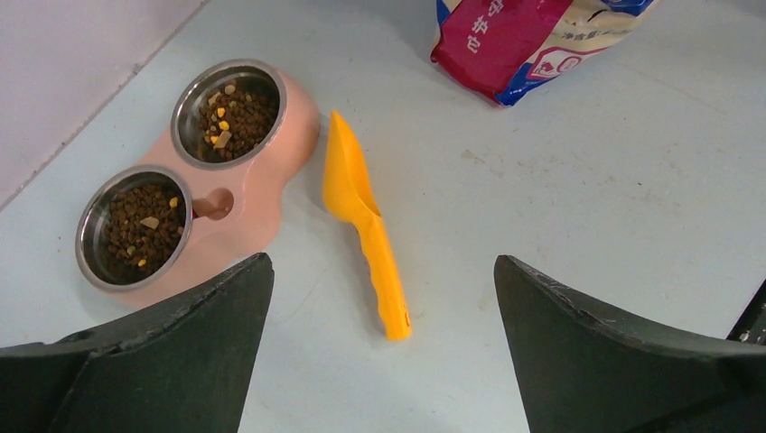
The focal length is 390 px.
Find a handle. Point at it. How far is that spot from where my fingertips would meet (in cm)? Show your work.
Where the fingertips would meet: at (379, 263), depth ≈ 14.9 cm
Handle: at (373, 238), depth ≈ 35.5 cm
Ahead = object depth − fingertip depth = 35.5 − 14.9 = 20.6 cm
Right of the fingertips ≈ -0.9 cm
Down from the fingertips ≈ 0.2 cm
Total distance = √(ahead² + right² + down²) = √(20.6² + (-0.9)² + 0.2²) = 20.6 cm
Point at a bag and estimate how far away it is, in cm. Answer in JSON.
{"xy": [511, 42], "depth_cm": 33.6}
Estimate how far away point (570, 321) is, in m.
0.088
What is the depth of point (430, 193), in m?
0.395
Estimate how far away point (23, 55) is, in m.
0.446
